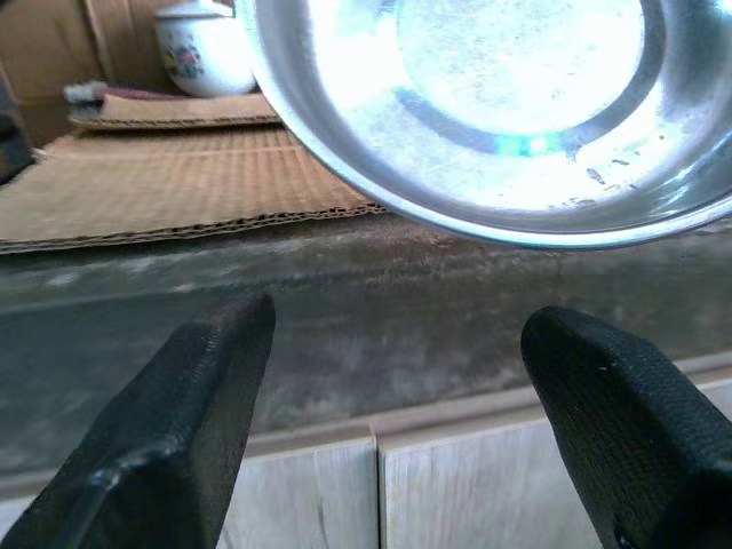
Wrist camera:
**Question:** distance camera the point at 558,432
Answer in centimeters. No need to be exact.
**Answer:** Looks like 9 centimeters.

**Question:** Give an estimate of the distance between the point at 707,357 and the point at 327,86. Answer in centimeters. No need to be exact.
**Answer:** 21 centimeters

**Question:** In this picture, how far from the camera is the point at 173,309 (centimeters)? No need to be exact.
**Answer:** Roughly 16 centimeters.

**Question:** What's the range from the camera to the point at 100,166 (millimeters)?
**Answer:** I'd say 285 millimeters.

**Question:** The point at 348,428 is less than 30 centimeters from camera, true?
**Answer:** Yes.

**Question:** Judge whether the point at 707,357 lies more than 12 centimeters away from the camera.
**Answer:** Yes.

